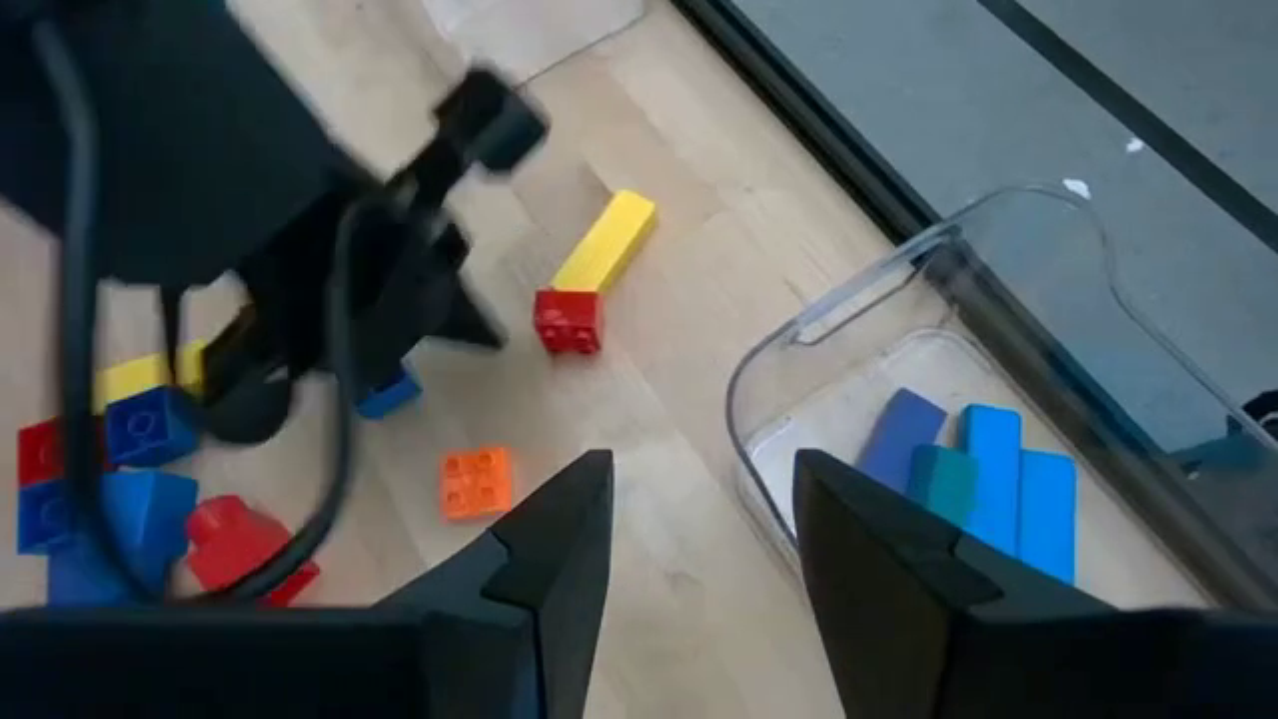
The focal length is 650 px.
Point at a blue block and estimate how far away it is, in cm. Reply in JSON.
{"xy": [1049, 492], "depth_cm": 29.3}
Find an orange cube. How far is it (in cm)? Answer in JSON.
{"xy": [476, 482], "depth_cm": 30.9}
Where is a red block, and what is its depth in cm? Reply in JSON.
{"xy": [566, 310], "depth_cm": 32.4}
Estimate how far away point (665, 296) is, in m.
0.36
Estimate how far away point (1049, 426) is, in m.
0.32
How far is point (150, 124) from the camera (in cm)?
13.4
